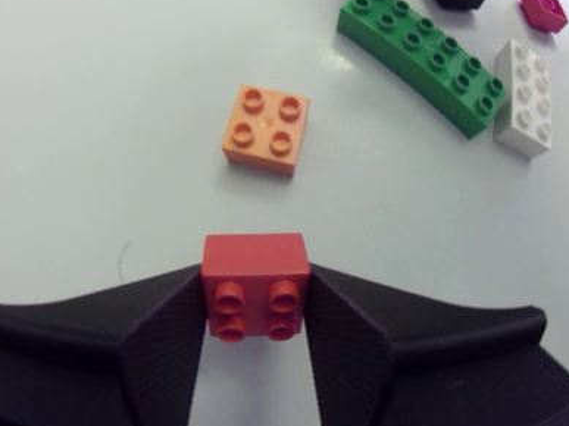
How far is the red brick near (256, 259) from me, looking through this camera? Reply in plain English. The image puts the red brick near (256, 259) at a depth of 10.1 centimeters.
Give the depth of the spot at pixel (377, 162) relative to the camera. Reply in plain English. Along the camera's viewing axis, the spot at pixel (377, 162) is 15.3 centimeters out.
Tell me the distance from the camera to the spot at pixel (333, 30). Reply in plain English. The camera is separated from the spot at pixel (333, 30) by 16.3 centimeters.
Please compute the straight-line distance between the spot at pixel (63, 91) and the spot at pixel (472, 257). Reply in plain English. The distance from the spot at pixel (63, 91) to the spot at pixel (472, 257) is 24.3 centimeters.
